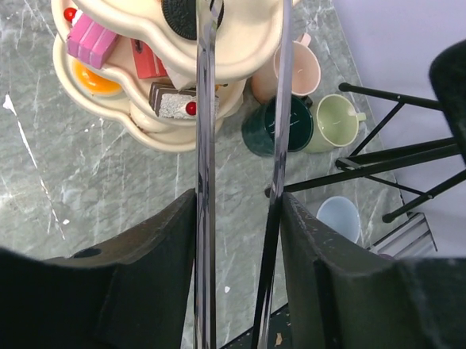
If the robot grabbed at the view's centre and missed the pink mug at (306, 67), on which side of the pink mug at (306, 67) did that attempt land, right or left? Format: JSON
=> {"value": "left"}
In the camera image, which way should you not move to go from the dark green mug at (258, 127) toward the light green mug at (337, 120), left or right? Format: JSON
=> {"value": "left"}
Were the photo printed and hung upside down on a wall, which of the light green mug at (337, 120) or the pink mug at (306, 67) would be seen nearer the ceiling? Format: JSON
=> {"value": "the light green mug"}
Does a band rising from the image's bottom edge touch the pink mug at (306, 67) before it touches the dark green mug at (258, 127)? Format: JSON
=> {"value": "no"}
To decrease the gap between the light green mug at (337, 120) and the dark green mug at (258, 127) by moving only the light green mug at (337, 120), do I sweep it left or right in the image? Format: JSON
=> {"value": "left"}
